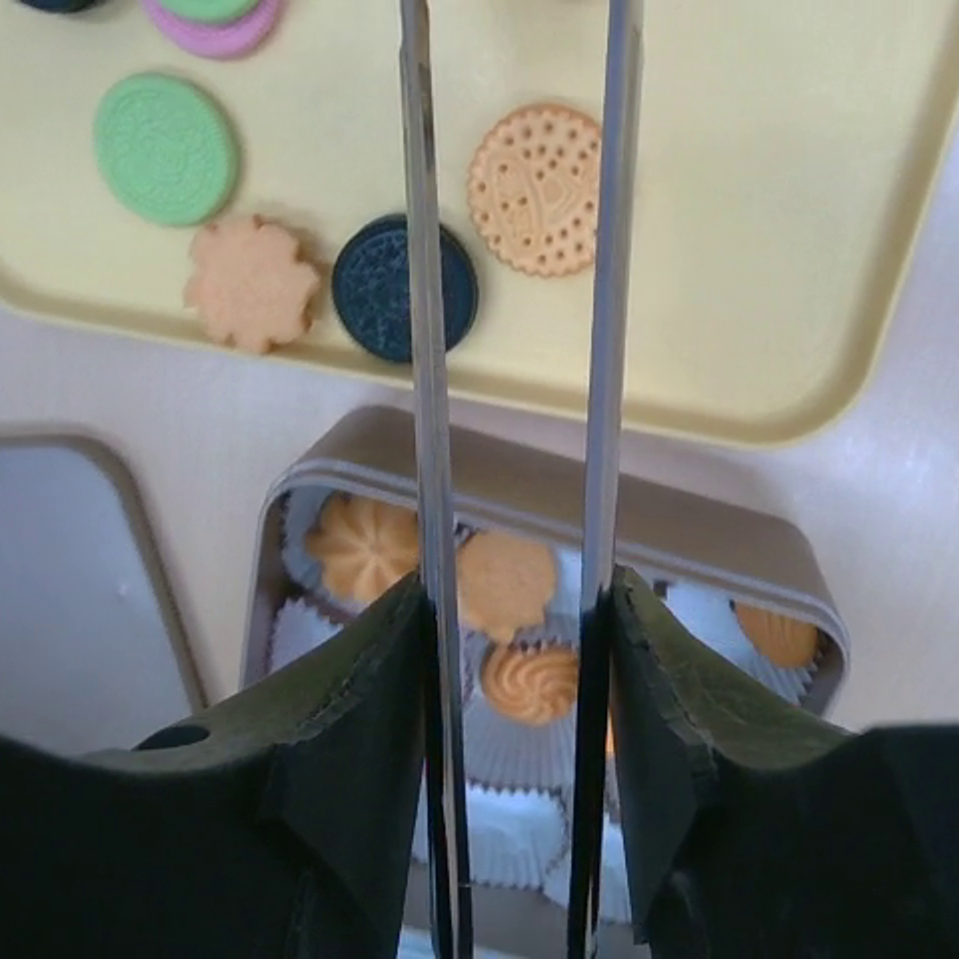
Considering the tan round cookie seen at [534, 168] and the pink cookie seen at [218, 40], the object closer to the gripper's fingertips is the tan round cookie.
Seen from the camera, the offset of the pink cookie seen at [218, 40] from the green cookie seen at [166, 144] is 22 mm right, 25 mm up and 14 mm back.
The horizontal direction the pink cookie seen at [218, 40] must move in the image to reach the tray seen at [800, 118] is right.
